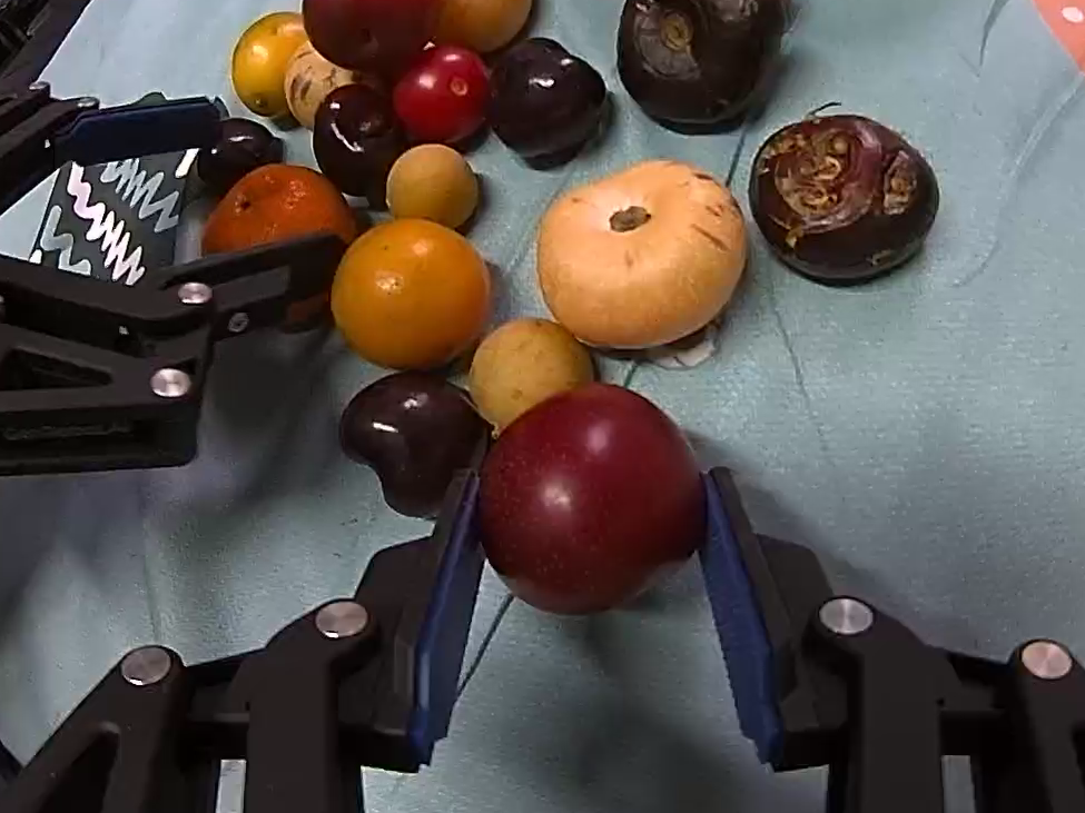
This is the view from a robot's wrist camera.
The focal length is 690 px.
Not the length, the width: how wide is the dark red plum, in millimetres? Just the number.

38

So how far away from us is the dark red plum in this picture, in millimetres? Just the number.

100

